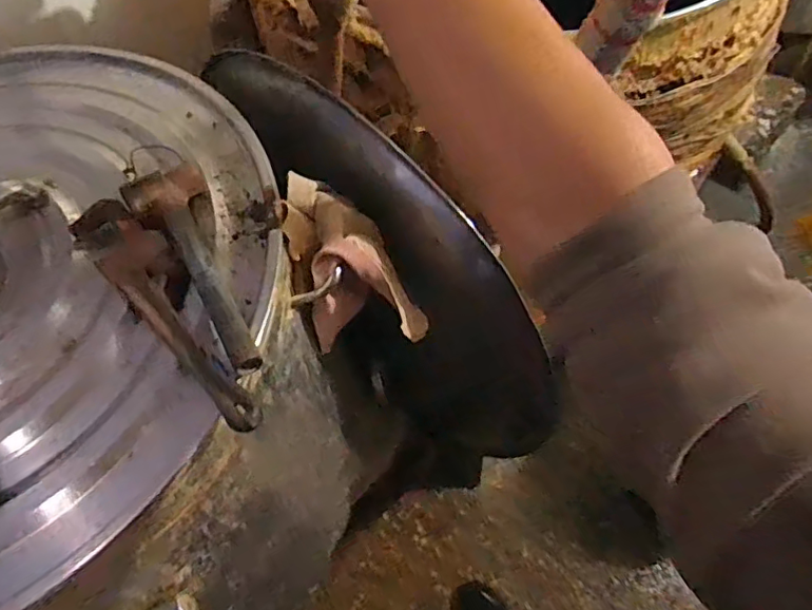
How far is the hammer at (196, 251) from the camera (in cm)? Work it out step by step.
Edges: (139, 176), (261, 362)
Real size parallel to the image plane ≈ 21.2 cm
Apparent size = √((261 − 139)² + (362 − 176)²) = 222 px
Focal length ≈ 600 px
Depth = focal length × real size / apparent size = 600 × 21.2 / 222 = 57.3 cm
